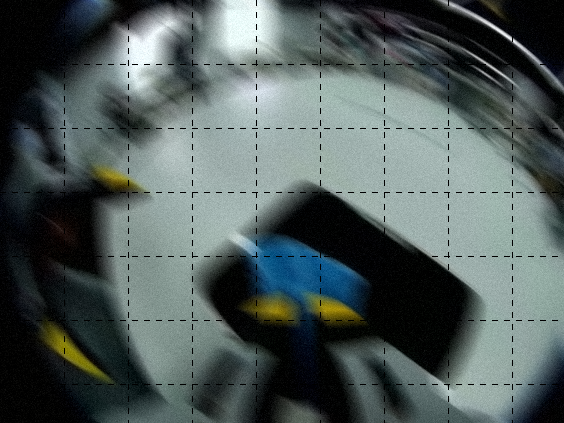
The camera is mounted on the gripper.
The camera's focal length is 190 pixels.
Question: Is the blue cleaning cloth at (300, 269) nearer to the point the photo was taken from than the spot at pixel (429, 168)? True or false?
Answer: True.

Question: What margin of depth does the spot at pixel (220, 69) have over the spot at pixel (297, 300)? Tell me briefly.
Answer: Estimated 328.8 cm.

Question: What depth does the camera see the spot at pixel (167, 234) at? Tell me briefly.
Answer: The camera is 17.2 cm from the spot at pixel (167, 234).

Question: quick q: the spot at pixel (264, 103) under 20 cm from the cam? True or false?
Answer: False.

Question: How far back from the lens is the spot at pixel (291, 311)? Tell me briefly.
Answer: It's roughly 8.9 cm from the lens.

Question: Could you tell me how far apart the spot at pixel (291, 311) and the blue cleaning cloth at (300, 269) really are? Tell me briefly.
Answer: Around 3.6 cm, point to point.

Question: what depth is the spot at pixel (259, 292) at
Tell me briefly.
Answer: About 11.6 cm.

